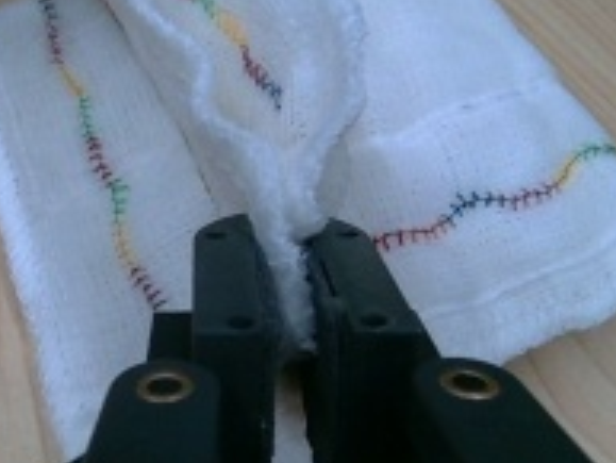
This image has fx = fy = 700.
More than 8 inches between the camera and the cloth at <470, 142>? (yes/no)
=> no
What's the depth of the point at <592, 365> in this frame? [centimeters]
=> 16.2 centimeters
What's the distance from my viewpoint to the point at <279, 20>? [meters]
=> 0.117 meters
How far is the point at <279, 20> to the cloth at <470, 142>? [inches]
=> 2.2 inches
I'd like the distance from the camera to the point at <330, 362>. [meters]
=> 0.081 meters
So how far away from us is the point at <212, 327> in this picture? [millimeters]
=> 74 millimeters
